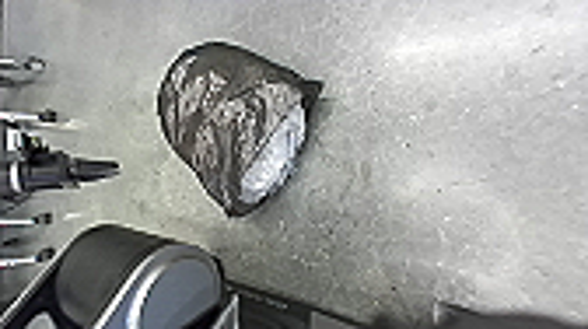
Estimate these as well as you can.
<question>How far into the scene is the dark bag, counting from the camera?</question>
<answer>60.8 centimeters.</answer>
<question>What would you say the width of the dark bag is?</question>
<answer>31.7 centimeters.</answer>
